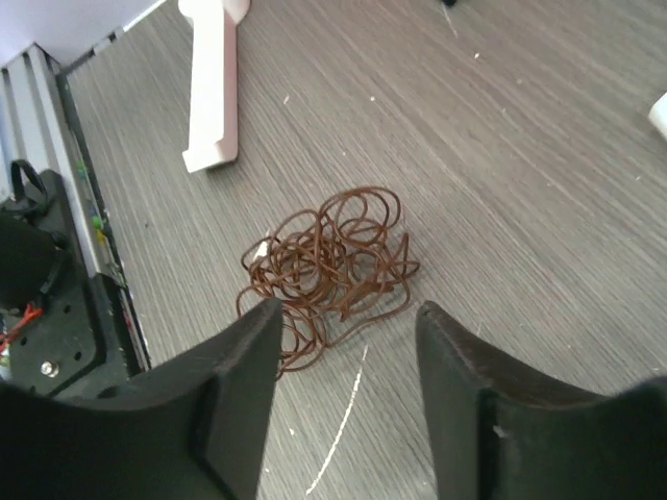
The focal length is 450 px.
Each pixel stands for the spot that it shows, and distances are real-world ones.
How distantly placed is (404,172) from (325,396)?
0.140 metres

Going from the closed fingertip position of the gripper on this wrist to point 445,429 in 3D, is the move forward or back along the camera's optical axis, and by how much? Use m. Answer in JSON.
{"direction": "back", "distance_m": 0.047}

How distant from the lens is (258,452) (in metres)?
0.118

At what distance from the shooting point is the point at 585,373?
200 mm

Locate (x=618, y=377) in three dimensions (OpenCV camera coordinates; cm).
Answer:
(12.8, 5.7, 19.4)

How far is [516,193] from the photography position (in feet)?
0.805

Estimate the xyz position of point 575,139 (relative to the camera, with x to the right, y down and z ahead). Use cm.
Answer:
(13.5, -6.2, 24.5)

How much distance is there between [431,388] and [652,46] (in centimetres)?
25.5

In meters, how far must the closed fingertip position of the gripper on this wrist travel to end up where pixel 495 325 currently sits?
0.109

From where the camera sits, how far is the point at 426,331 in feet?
0.415

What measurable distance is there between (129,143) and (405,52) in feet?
0.789

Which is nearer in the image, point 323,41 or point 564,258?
point 564,258

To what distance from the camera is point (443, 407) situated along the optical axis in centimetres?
10.5

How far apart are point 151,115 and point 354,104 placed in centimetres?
18.8

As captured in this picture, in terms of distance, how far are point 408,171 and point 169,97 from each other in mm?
235

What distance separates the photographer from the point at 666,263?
20.4cm

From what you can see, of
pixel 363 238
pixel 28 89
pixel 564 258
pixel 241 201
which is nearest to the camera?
pixel 564 258

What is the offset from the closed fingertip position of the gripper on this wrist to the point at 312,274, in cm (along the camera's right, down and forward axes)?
(-1.6, -0.6, 11.4)

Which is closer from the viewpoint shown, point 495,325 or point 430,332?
point 430,332

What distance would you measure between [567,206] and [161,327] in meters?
0.258

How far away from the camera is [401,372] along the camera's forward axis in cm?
23.2

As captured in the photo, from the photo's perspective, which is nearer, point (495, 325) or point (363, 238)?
point (495, 325)

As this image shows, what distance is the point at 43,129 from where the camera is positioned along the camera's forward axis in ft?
1.465

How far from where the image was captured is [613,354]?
199 mm

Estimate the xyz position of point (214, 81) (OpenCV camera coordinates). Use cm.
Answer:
(-9.0, -12.7, 34.6)

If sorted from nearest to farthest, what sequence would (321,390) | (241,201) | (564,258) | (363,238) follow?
(564,258) → (321,390) → (363,238) → (241,201)

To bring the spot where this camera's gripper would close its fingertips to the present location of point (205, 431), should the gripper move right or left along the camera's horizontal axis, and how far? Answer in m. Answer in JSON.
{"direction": "left", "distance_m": 0.026}
